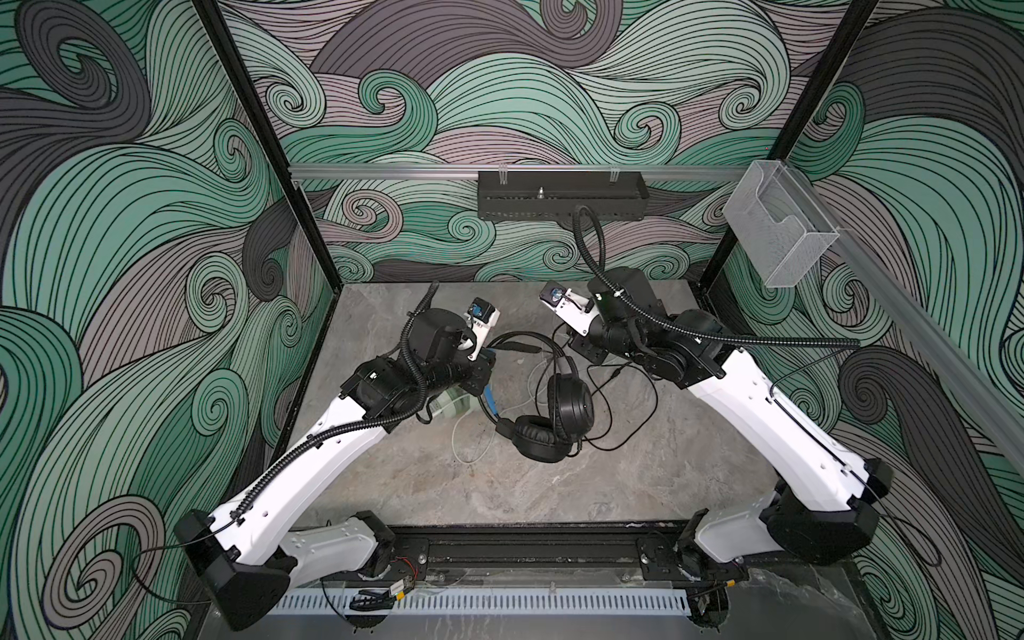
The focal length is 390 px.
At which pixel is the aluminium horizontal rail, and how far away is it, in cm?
(305, 172), 96.8 cm
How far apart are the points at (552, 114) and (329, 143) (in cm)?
54.1
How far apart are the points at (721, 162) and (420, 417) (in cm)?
96.5
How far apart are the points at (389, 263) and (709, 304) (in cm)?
104.1
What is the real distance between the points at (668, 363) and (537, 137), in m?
0.706
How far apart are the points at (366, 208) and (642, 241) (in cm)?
81.7
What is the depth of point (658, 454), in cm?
89.2
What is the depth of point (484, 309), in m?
0.598
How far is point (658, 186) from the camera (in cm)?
104.3
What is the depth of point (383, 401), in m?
0.457
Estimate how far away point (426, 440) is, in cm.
91.0
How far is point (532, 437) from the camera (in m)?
0.599
